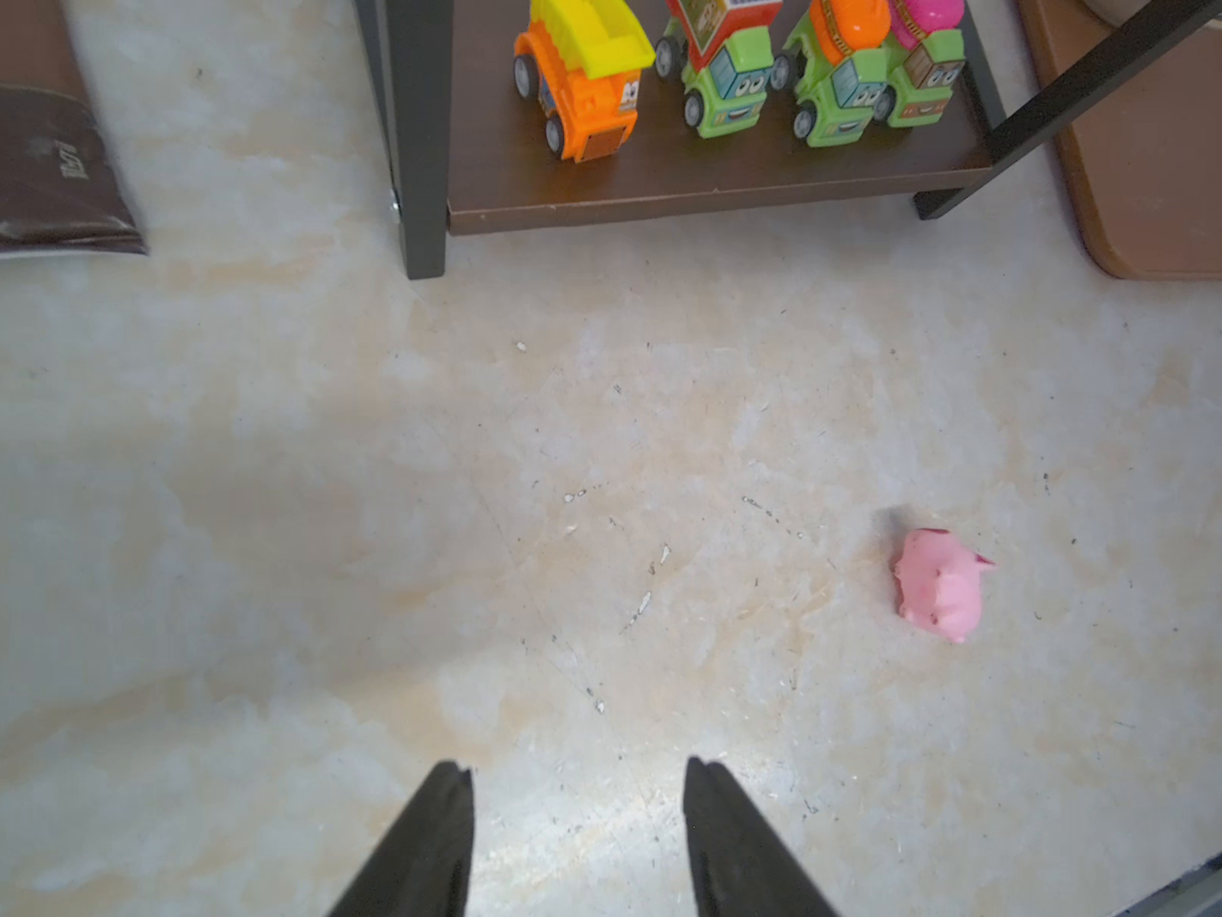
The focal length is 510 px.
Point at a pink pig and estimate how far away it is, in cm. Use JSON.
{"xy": [936, 571], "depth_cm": 22.2}
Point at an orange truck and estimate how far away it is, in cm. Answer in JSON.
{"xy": [584, 49], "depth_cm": 15.2}
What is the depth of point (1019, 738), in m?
0.251
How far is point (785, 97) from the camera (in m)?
0.219
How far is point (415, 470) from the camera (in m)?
0.197
